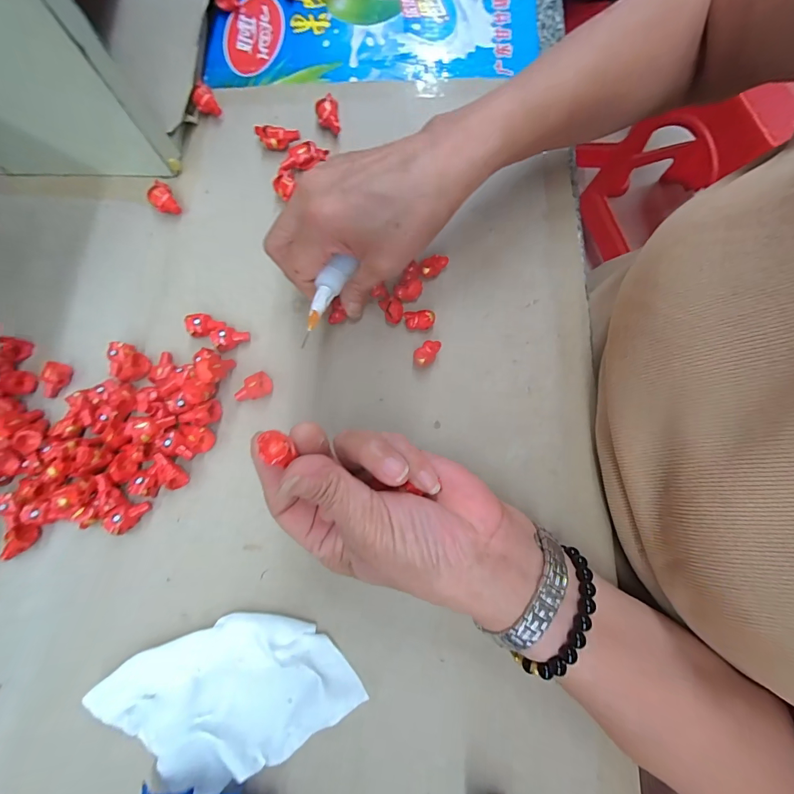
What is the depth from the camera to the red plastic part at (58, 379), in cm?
27.3
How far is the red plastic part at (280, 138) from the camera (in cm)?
30.7
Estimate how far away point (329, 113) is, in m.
0.303
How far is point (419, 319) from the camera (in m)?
0.262
